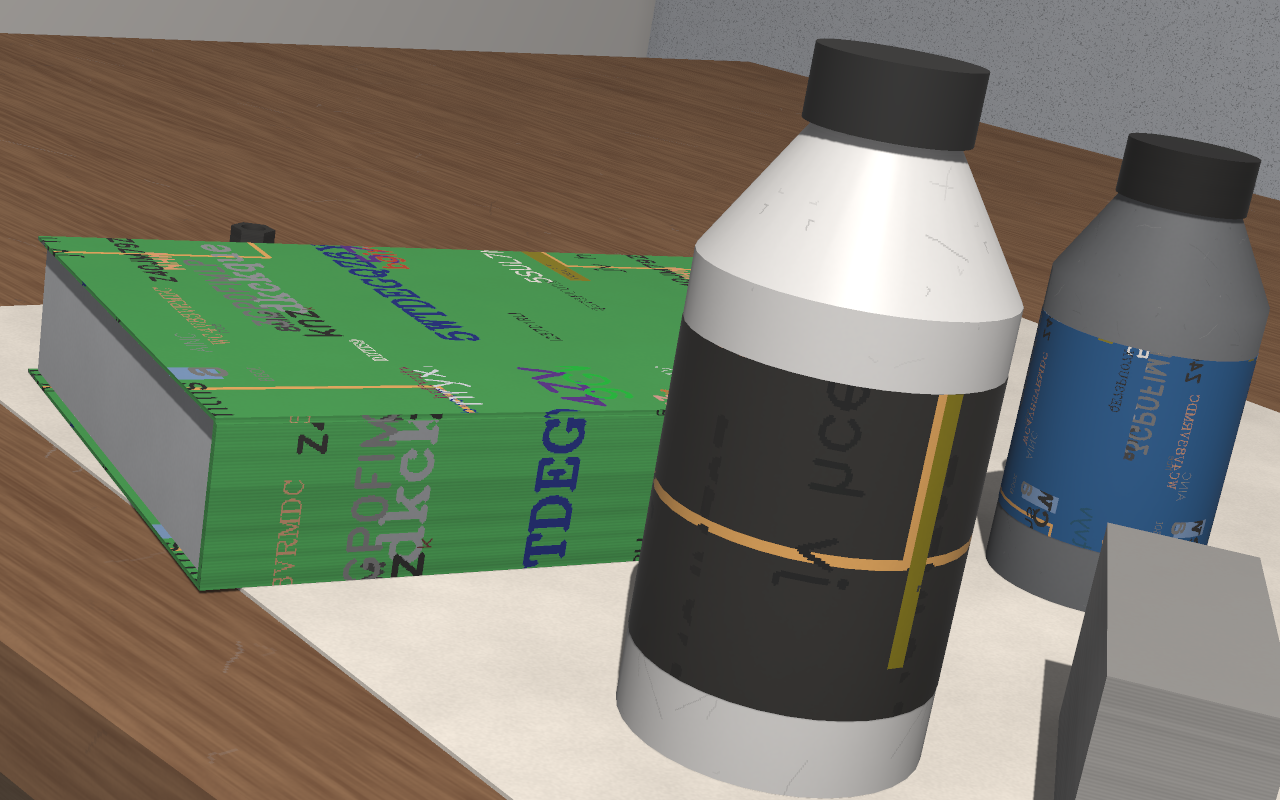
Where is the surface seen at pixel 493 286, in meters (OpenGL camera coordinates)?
(-0.038, 0.030, -0.498)

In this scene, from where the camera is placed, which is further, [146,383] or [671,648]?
[146,383]

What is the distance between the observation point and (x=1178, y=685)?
0.976ft

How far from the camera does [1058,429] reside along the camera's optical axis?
1.437ft

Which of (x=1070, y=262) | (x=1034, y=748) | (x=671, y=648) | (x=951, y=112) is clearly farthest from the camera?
(x=1070, y=262)

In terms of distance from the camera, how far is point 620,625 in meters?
0.390

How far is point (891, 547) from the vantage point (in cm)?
32.0

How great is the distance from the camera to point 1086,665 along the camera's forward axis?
1.122 feet

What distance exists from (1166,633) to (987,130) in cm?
101.6

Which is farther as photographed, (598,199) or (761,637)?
(598,199)

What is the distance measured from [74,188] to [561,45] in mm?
3380

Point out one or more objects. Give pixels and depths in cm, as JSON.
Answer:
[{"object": "nut", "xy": [252, 233], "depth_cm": 63.9}]

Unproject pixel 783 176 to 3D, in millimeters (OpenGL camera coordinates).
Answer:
(24, 38, -321)

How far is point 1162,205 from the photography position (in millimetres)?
426

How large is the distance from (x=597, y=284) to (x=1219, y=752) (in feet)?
0.855

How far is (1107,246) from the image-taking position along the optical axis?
16.96 inches

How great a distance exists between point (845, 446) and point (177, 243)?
0.236m

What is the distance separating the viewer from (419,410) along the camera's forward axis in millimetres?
388
